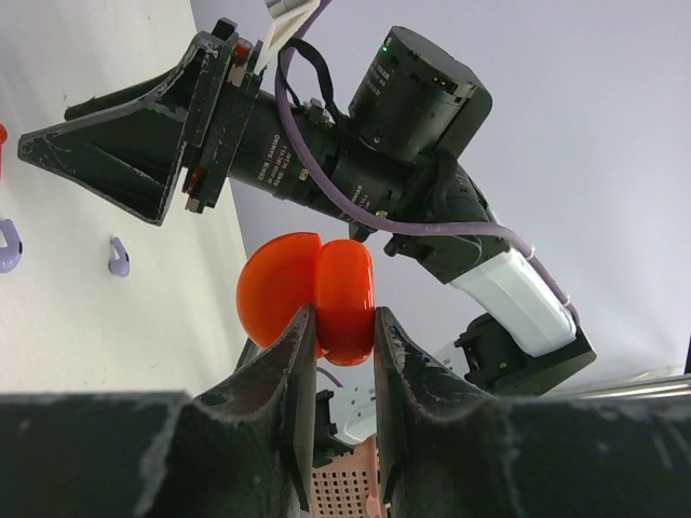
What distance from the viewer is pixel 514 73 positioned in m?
0.732

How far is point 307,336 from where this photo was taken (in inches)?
4.54

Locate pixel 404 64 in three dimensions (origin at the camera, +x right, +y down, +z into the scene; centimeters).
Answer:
(2.7, -10.0, 21.5)

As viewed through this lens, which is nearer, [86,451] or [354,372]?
[86,451]

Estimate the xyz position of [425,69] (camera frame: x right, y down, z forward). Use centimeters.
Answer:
(3.7, -9.6, 21.4)

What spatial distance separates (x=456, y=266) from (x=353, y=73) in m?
0.540

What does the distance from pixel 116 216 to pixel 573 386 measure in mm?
971

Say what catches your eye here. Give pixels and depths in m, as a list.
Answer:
- orange-red round clamshell charging case (317, 289): 0.137 m

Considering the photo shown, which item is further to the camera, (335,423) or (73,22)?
(335,423)

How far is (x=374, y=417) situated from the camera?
0.079 meters

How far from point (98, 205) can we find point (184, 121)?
0.166 meters

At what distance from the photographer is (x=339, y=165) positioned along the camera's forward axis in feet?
0.825

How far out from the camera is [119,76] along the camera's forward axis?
38.6 centimetres

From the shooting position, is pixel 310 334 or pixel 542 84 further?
pixel 542 84

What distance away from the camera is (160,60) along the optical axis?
0.487m

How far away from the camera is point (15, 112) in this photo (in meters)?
0.255

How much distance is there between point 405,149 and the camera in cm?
24.4

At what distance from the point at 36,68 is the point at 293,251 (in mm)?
261
